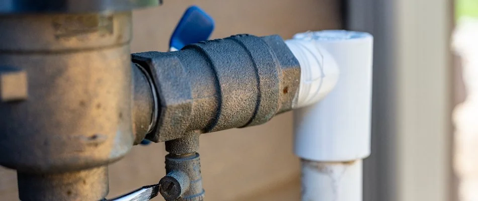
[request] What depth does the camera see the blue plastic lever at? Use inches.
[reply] ~16.5 inches
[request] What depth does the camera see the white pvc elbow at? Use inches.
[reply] ~17.9 inches
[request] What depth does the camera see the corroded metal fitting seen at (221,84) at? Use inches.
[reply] ~14.8 inches
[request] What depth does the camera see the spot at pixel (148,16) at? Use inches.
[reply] ~23.3 inches
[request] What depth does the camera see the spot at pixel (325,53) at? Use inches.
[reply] ~17.5 inches
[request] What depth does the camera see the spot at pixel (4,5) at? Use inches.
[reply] ~12.1 inches
